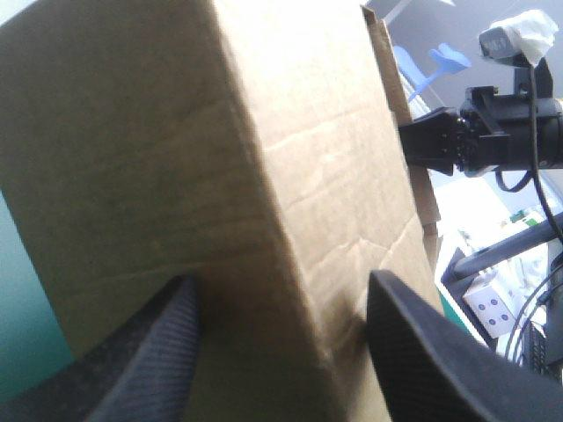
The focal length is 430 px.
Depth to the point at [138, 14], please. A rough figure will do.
10 centimeters
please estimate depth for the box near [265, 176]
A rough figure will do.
10 centimeters
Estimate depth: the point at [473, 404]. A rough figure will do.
6 centimeters
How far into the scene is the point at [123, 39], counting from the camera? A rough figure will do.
10 centimeters
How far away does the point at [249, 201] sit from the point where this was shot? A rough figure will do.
10 centimeters
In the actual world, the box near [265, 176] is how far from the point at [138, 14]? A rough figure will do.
5 centimeters
